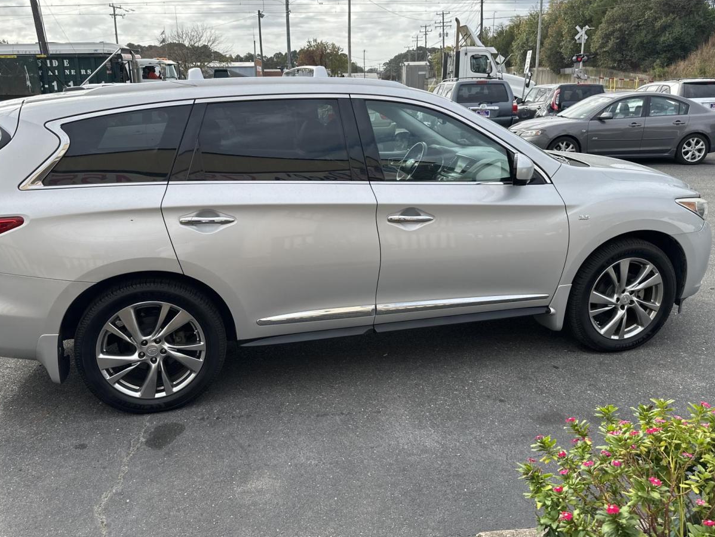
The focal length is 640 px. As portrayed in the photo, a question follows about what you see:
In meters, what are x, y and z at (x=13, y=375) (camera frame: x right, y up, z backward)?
(-2.26, -0.71, -4.15)

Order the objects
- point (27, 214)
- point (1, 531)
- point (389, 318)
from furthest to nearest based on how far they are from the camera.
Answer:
point (389, 318) → point (27, 214) → point (1, 531)

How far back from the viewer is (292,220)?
3529 millimetres

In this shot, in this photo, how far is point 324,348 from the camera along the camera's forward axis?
456 cm

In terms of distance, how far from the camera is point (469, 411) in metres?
3.65

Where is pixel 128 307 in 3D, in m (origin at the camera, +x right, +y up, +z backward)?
(-1.24, -0.21, -3.44)

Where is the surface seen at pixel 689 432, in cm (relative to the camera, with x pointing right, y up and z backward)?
(103, -51, -202)

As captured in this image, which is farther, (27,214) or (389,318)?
(389,318)

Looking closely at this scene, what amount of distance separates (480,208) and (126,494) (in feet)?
8.08

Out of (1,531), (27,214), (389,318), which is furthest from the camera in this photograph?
(389,318)

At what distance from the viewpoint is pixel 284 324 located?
146 inches

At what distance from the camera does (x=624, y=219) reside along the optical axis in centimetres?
412

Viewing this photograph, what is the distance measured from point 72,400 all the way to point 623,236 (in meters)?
3.61

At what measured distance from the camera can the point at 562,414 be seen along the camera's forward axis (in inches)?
142

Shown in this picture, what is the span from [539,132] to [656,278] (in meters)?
8.70

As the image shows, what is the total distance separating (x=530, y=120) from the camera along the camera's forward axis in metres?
13.5

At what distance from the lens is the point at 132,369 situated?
11.8 ft

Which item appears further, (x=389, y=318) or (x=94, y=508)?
(x=389, y=318)

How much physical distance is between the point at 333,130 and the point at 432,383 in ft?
5.42

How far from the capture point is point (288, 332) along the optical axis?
12.4 feet

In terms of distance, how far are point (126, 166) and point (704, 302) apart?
4.62 meters

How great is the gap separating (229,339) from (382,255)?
1063mm
